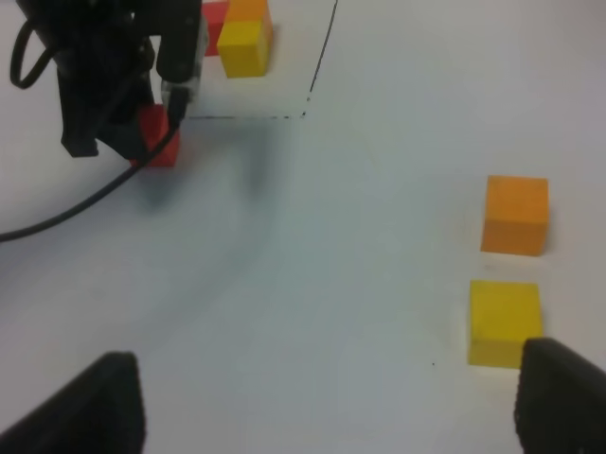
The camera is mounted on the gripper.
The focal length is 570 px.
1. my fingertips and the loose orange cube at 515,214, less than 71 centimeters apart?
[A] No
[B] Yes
B
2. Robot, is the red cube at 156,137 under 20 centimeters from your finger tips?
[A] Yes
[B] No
B
